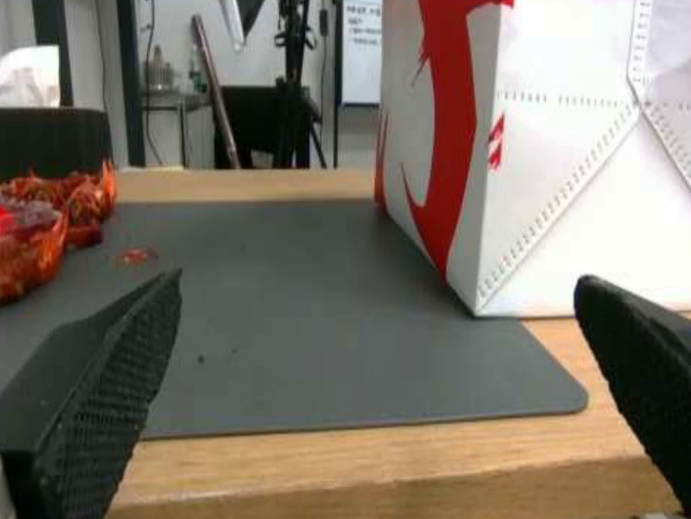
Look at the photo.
From this vantage point, how far off is the bag at pixel <571, 108>? Reply in plain English. Answer: Its depth is about 0.27 m.
Distance of the point at <457, 453> from the lens? Reply in plain English. Answer: Depth: 0.18 m.
Judge whether the point at <669, 391> lies more than 0.2 m away from the camera. Answer: no
Out of the point at <631, 145> and the point at <203, 1>, which one is the farther away? Reply in plain English. Answer: The point at <203, 1> is further away.
How far from the camera would you say the point at <92, 284> is? Reply in plain English. Answer: I'd say 0.33 m.
Guess how far the point at <513, 330> is from the lens. Reply in plain English. Answer: 0.27 m.
